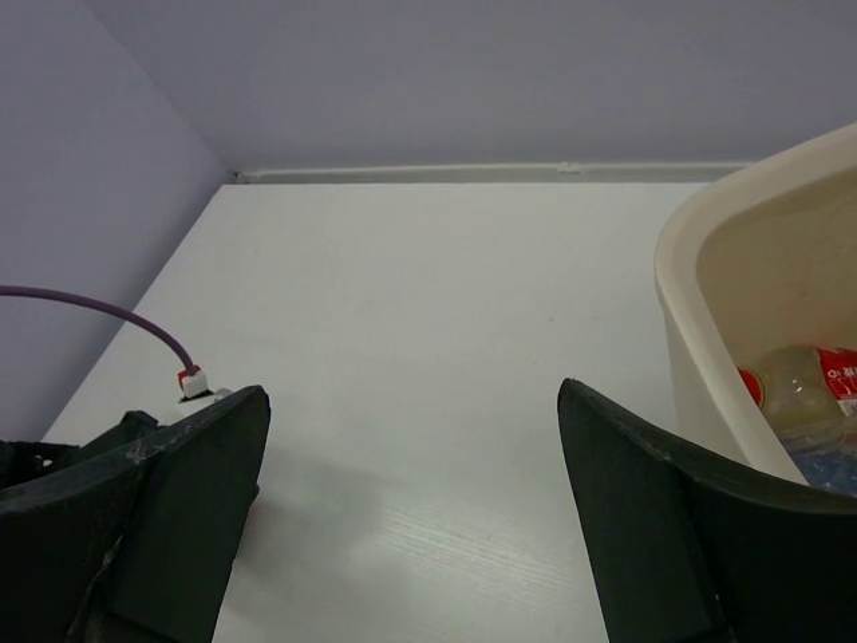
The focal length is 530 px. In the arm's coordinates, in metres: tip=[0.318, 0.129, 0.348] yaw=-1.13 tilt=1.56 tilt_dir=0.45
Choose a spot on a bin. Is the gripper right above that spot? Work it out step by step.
Bin: pixel (696, 241)
Where the gripper would land: (581, 612)
Error right in the image ≈ 0.101 m
Error up in the image ≈ 0.083 m
Image right, in the arm's axes = (cos(yaw), sin(yaw)) = (cos(-1.13), sin(-1.13)) = (0.427, -0.904)
Image up, in the arm's axes = (-sin(yaw), cos(yaw)) = (0.904, 0.427)
Move = error right * image right + error up * image up = 0.101 * (0.427, -0.904) + 0.083 * (0.904, 0.427) = (0.118, -0.056) m
Target = tip + move = (0.318, 0.129) + (0.118, -0.056) = (0.436, 0.073) m
Distance to move = sqrt(0.118^2 + (-0.056)^2) = 0.131 m
Lined up (within 0.02 m)? 0.131 >= 0.02, so no
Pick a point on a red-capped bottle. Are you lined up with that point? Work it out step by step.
Red-capped bottle: pixel (797, 382)
Where the gripper would land: (581, 612)
Error right in the image ≈ 0.165 m
Error up in the image ≈ 0.097 m
Image right, in the arm's axes = (cos(yaw), sin(yaw)) = (cos(-1.13), sin(-1.13)) = (0.427, -0.904)
Image up, in the arm's axes = (-sin(yaw), cos(yaw)) = (0.904, 0.427)
Move = error right * image right + error up * image up = 0.165 * (0.427, -0.904) + 0.097 * (0.904, 0.427) = (0.158, -0.108) m
Target = tip + move = (0.318, 0.129) + (0.158, -0.108) = (0.476, 0.021) m
Distance to move = sqrt(0.158^2 + (-0.108)^2) = 0.191 m
Lined up (within 0.02 m)? 0.191 >= 0.02, so no
